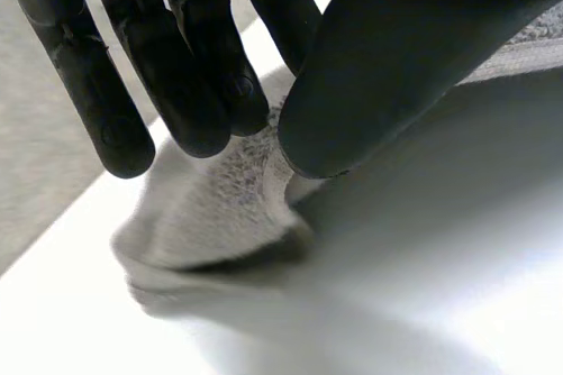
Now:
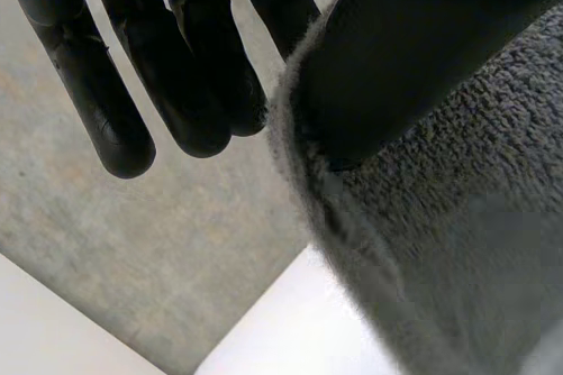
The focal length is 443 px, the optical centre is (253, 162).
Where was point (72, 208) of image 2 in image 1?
out of view
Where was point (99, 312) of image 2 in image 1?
out of view
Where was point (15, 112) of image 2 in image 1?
out of view
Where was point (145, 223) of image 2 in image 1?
out of view
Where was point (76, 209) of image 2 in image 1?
out of view
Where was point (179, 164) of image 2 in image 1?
out of view
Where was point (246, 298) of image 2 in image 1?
out of view
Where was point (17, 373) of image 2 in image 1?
out of view
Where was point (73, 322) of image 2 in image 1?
out of view
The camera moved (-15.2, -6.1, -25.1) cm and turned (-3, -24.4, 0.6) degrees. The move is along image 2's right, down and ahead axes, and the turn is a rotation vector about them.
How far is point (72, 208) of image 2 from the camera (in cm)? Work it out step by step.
In image 1: out of view, so can't triangulate
Estimated depth ≈ 75.4 cm
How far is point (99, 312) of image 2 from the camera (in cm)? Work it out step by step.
In image 1: out of view, so can't triangulate
Estimated depth ≈ 78.8 cm
